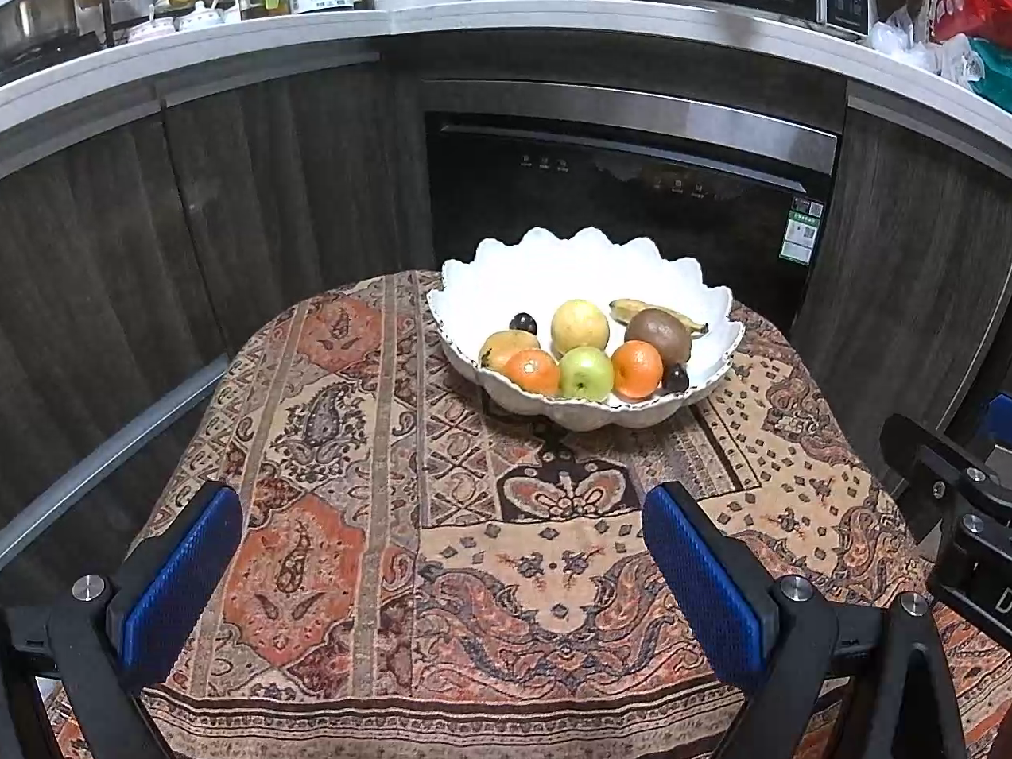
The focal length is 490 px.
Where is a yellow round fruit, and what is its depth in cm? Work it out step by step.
Location: (579, 325)
Endpoints: (551, 329), (608, 322)
Size in the image = √((608 - 551)² + (329 - 322)²) = 57 px
True size ≈ 5.1 cm
Distance = focal length × true size / size in the image = 490 × 5.1 / 57 = 43.8 cm
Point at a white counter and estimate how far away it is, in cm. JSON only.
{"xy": [210, 45], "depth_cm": 39.8}
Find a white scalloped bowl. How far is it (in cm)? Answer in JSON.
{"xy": [703, 292], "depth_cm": 43.3}
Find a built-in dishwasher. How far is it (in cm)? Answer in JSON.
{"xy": [623, 188], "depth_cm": 59.3}
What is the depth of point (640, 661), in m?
0.218
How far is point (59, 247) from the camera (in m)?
0.352
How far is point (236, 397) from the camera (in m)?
0.433
